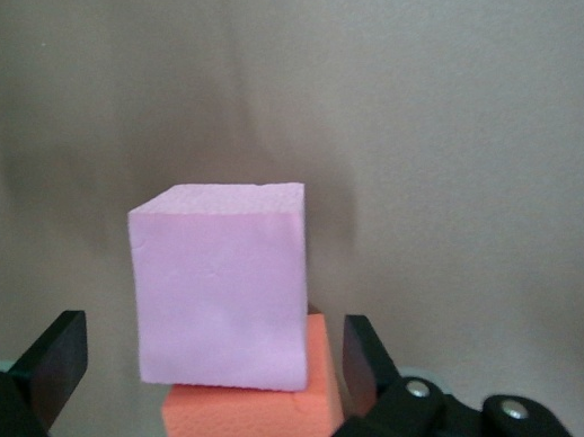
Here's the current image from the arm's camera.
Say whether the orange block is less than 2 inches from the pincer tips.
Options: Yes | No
Yes
